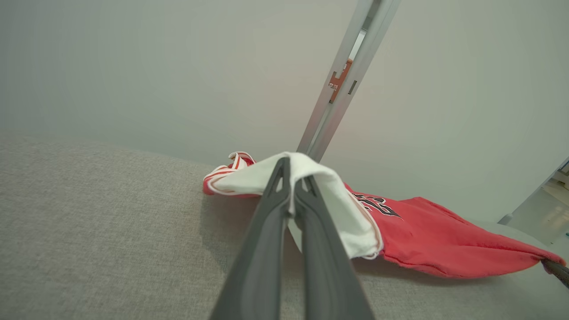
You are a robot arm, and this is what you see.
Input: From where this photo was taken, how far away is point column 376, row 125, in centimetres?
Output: 58.3 cm
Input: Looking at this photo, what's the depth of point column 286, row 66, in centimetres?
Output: 49.0 cm
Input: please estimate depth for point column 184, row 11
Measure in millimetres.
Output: 415 mm
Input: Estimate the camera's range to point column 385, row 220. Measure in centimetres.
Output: 22.9 cm
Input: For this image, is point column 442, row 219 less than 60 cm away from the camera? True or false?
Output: true
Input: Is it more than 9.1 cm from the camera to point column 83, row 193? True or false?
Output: true
